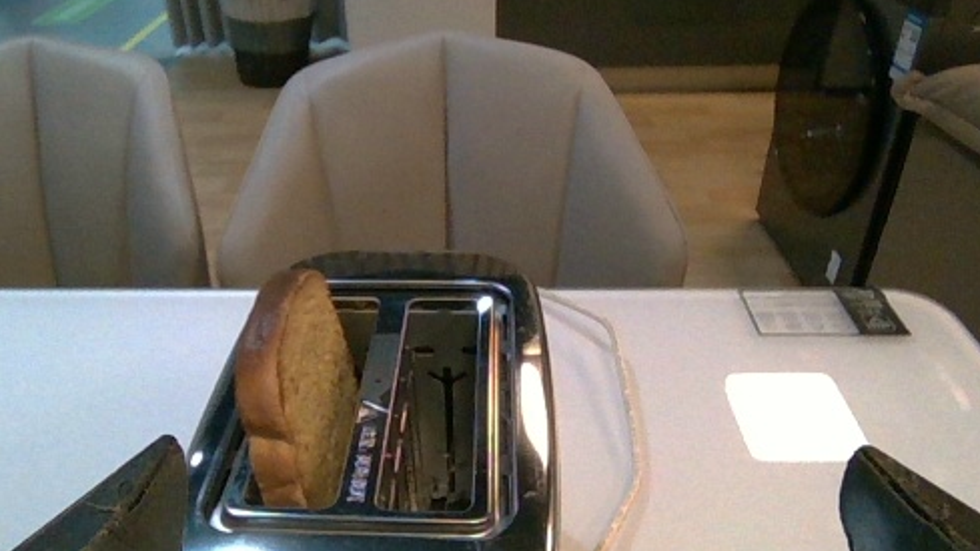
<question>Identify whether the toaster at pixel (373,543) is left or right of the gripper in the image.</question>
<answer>left</answer>
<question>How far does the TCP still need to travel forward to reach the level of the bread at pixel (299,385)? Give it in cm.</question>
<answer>18.7</answer>
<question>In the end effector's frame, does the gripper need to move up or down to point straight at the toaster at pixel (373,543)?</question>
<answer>down</answer>
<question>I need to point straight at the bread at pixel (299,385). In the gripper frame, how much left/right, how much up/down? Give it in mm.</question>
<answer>left: 69, down: 126</answer>
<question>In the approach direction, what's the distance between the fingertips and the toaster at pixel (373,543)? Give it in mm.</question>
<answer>123</answer>
